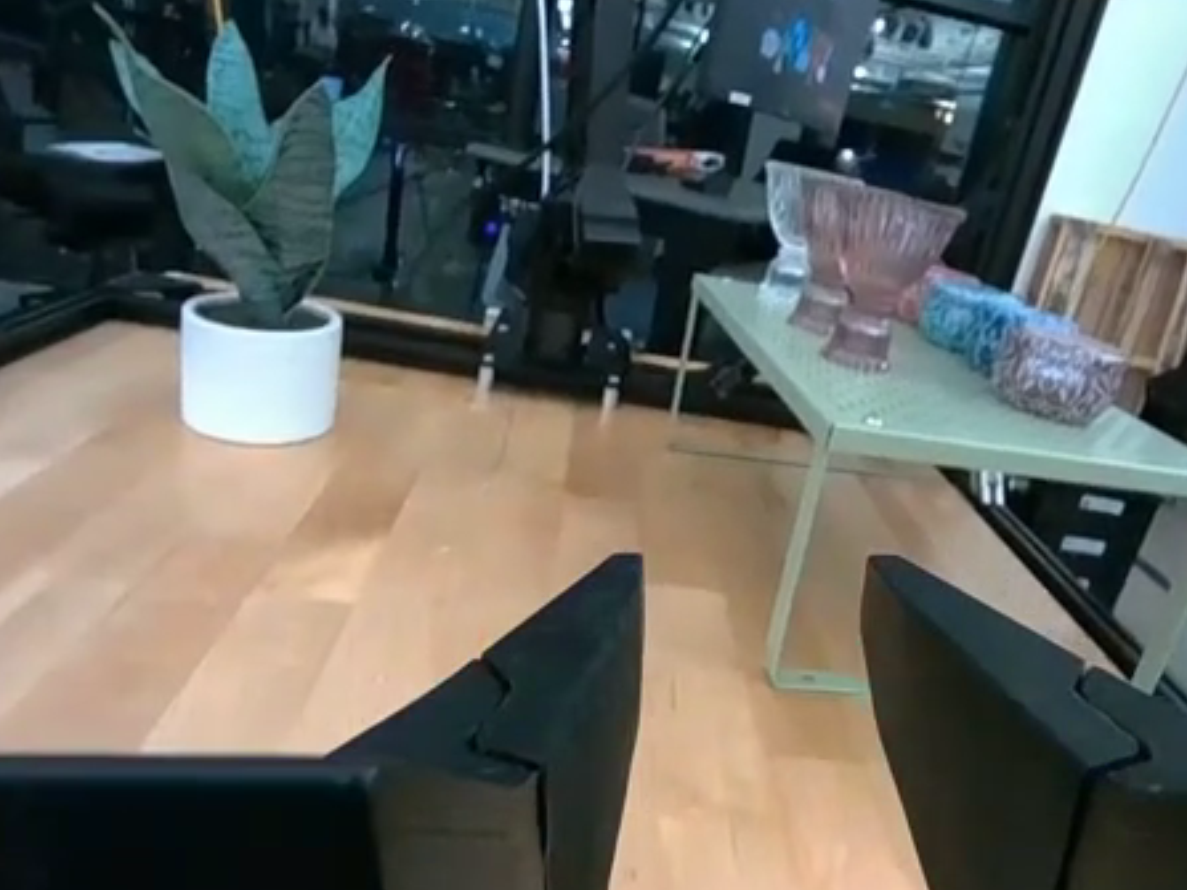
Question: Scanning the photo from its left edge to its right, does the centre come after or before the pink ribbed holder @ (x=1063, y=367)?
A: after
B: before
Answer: B: before

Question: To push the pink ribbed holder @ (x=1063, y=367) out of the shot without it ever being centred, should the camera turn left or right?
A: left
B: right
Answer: A: left

